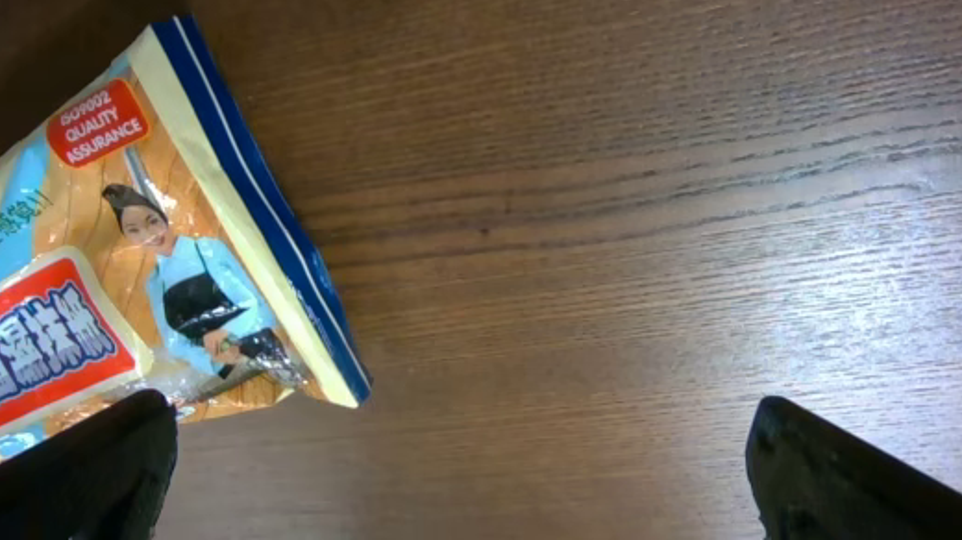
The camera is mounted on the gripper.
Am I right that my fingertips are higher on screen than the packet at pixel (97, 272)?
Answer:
No.
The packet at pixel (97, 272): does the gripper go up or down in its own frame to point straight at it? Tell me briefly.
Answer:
Move the gripper down.
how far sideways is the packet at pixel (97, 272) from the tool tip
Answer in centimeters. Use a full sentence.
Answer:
I need to move sideways to line up with the packet at pixel (97, 272), and the move is 11.4 centimeters left.
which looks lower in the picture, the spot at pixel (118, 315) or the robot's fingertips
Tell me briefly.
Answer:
In the picture, the robot's fingertips appear lower than the spot at pixel (118, 315).
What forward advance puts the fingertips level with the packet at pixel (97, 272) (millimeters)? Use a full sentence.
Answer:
Along where the gripper points, the separation between its tips and the packet at pixel (97, 272) is 89 millimeters.
